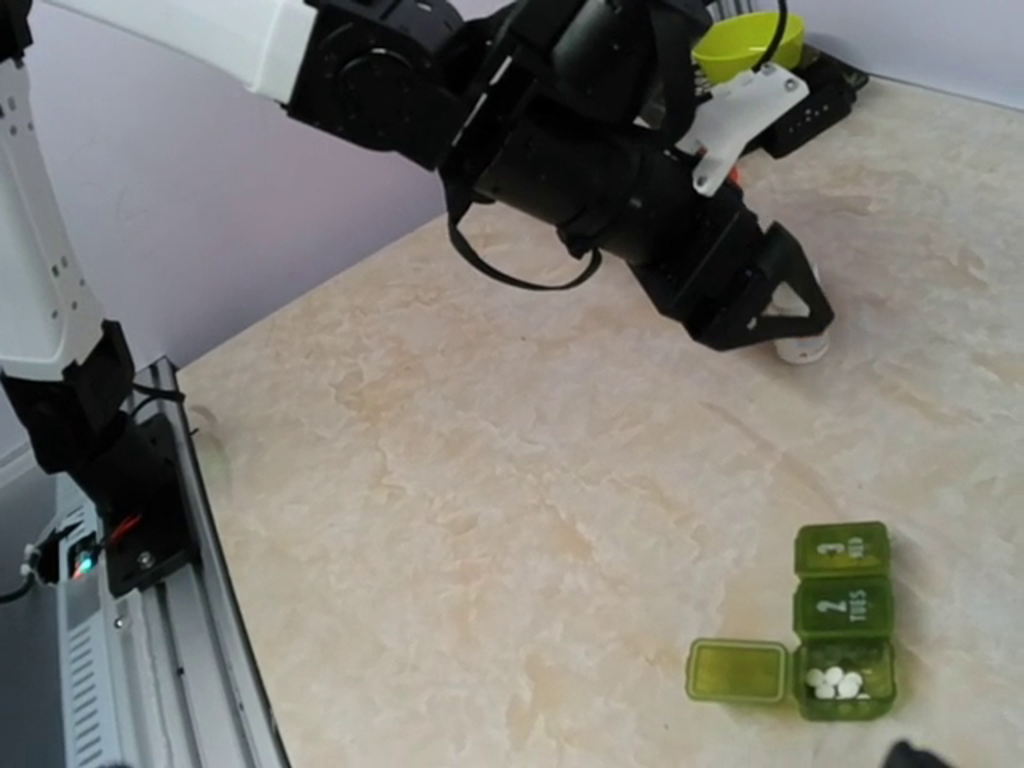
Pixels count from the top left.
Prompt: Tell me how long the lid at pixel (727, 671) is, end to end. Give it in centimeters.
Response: roughly 4.0 cm

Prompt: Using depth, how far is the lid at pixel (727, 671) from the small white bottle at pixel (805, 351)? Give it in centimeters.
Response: roughly 21.5 cm

